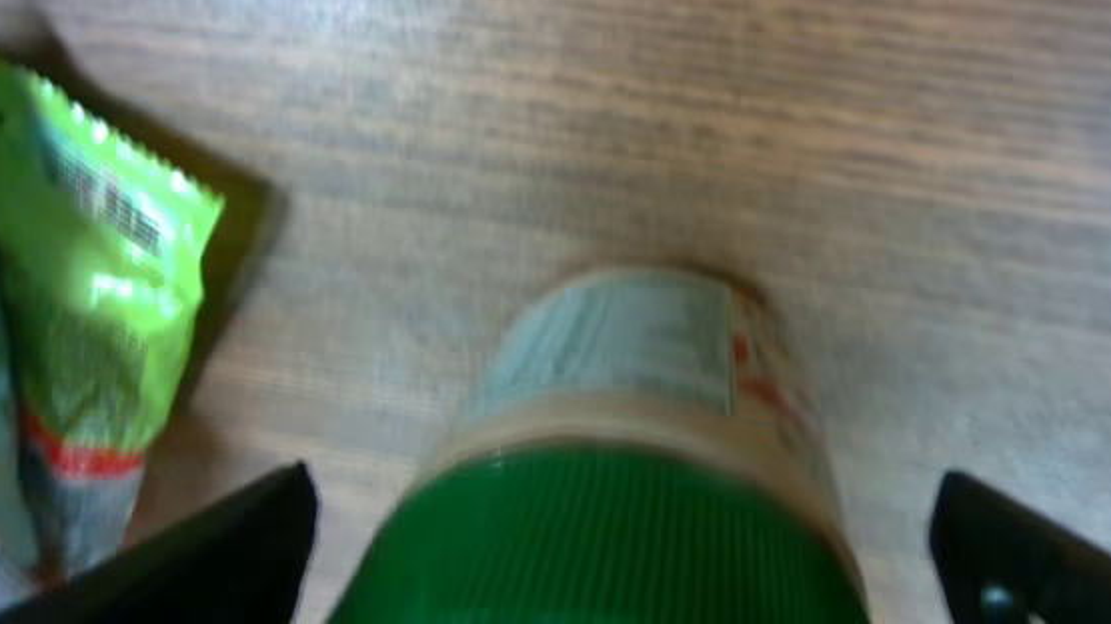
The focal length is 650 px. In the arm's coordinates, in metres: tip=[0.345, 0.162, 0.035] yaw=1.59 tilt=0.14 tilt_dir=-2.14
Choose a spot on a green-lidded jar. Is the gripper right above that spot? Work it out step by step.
Green-lidded jar: pixel (621, 503)
Going straight down, the gripper lands at: (647, 352)
Gap right in the image ≈ 0.003 m
Gap up in the image ≈ 0.020 m (as if seen from straight overhead; perspective puts the point's pixel below the landing spot)
Image right, in the arm's axes = (cos(yaw), sin(yaw)) = (cos(1.59), sin(1.59)) = (-0.019, 1.000)
Image up, in the arm's axes = (-sin(yaw), cos(yaw)) = (-1.000, -0.019)
Move = gap right · image right + gap up · image up = 0.003 · (-0.019, 1.000) + 0.020 · (-1.000, -0.019) = (-0.020, 0.003) m
Target = tip + move = (0.345, 0.162) + (-0.020, 0.003) = (0.325, 0.165) m
Distance to move = √((-0.020)² + 0.003²) = 0.02022 m
Lined up (within 0.02 m)? 0.02022 ≥ 0.02, so no
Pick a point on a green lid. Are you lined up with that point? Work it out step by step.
Green lid: pixel (551, 535)
Going straight down, the gripper lands at: (647, 352)
Gap right in the image ≈ -0.003 m
Gap up in the image ≈ 0.019 m (as if seen from straight overhead; perspective puts the point's pixel below the landing spot)
Image right, in the arm's axes = (cos(yaw), sin(yaw)) = (cos(1.59), sin(1.59)) = (-0.019, 1.000)
Image up, in the arm's axes = (-sin(yaw), cos(yaw)) = (-1.000, -0.019)
Move = gap right · image right + gap up · image up = -0.003 · (-0.019, 1.000) + 0.019 · (-1.000, -0.019) = (-0.019, -0.003) m
Target = tip + move = (0.345, 0.162) + (-0.019, -0.003) = (0.326, 0.159) m
Distance to move = √((-0.019)² + (-0.003)²) = 0.019 m
Lined up (within 0.02 m)? 0.019 < 0.02, so yes
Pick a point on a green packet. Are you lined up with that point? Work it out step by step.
Green packet: pixel (101, 217)
Going straight down, the gripper lands at: (647, 352)
Gap right in the image ≈ -0.112 m
Gap up in the image ≈ 0.028 m
Image right, in the arm's axes = (cos(yaw), sin(yaw)) = (cos(1.59), sin(1.59)) = (-0.019, 1.000)
Image up, in the arm's axes = (-sin(yaw), cos(yaw)) = (-1.000, -0.019)
Move = gap right · image right + gap up · image up = -0.112 · (-0.019, 1.000) + 0.028 · (-1.000, -0.019) = (-0.026, -0.113) m
Target = tip + move = (0.345, 0.162) + (-0.026, -0.113) = (0.319, 0.049) m
Distance to move = √((-0.026)² + (-0.113)²) = 0.116 m
Lined up (within 0.02 m)? 0.116 ≥ 0.02, so no
